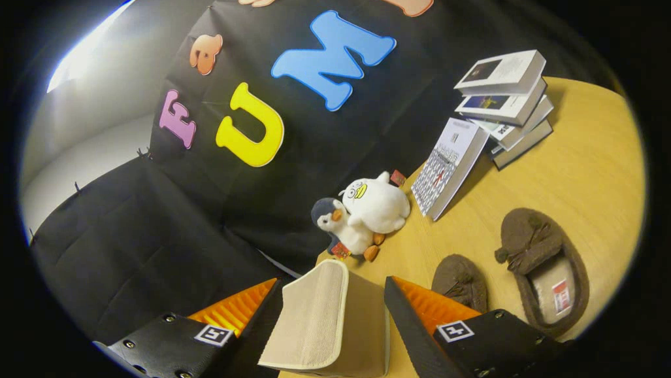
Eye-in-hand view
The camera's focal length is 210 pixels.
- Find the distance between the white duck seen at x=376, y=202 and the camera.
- roughly 21.4 in
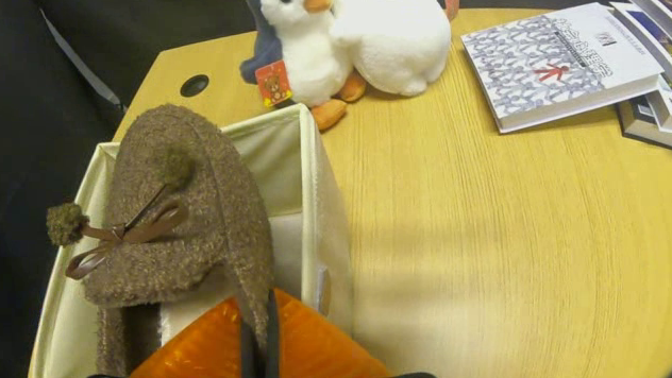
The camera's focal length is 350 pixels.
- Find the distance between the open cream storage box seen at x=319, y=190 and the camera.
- roughly 8.2 in
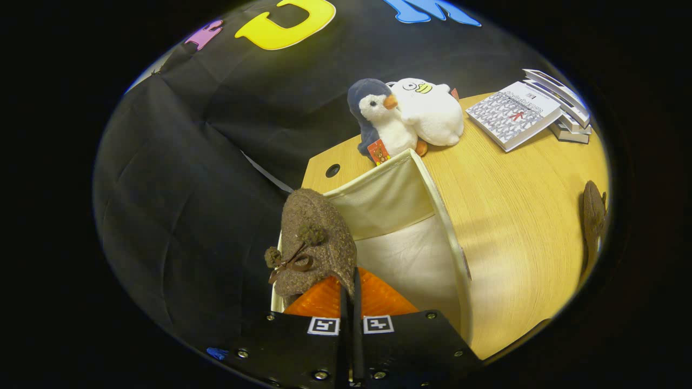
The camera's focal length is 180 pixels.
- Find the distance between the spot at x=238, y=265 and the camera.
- roughly 23.8 in
